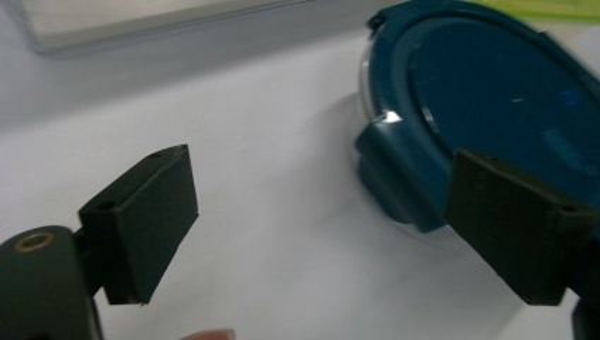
What's the camera depth reading for point [411, 281]? Measure in inches. A rough figure will do.
7 inches, roughly.
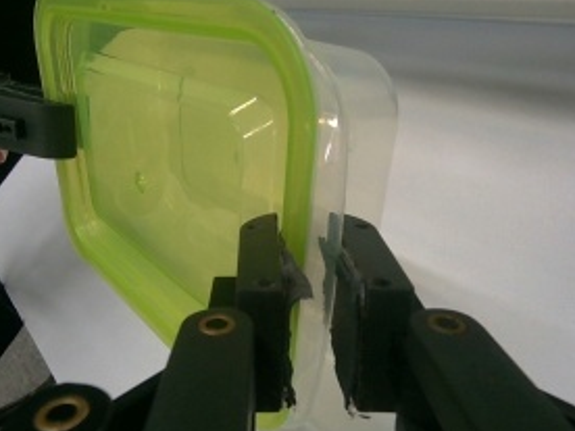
What's the camera depth reading for point [284, 44]? Measure in inches. A rough figure will do.
3 inches, roughly.
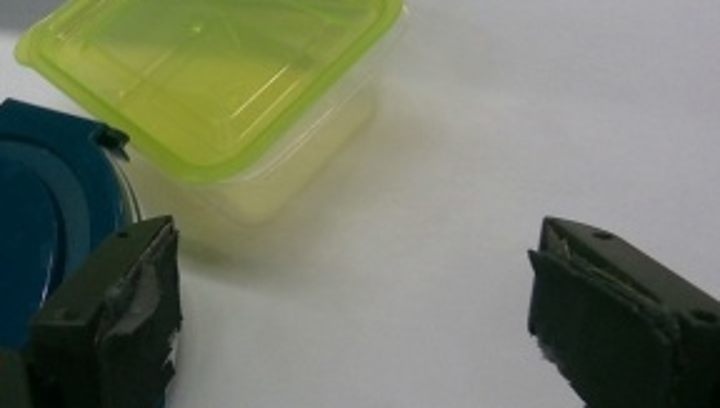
What's the camera depth reading for point [246, 334]? Measure in inches. A rough figure will do.
8 inches, roughly.
